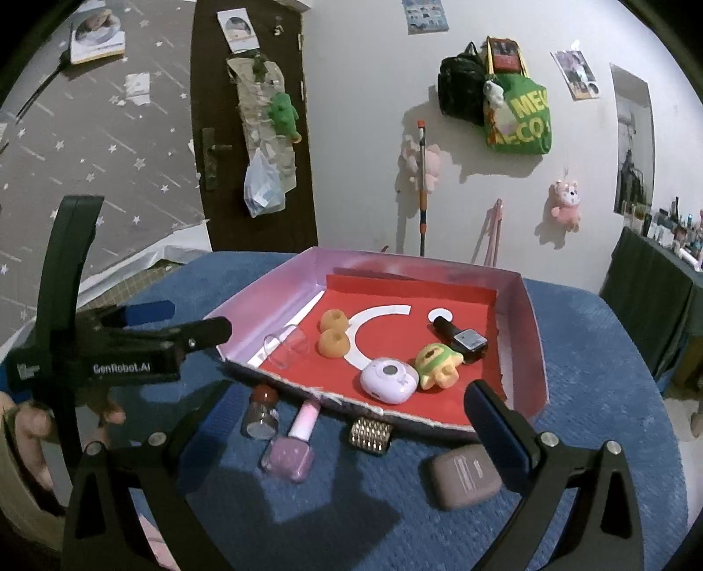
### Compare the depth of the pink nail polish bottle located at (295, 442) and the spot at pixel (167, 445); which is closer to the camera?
the spot at pixel (167, 445)

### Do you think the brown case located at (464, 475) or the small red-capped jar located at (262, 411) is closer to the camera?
the brown case

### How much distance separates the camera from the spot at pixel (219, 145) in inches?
32.6 inches

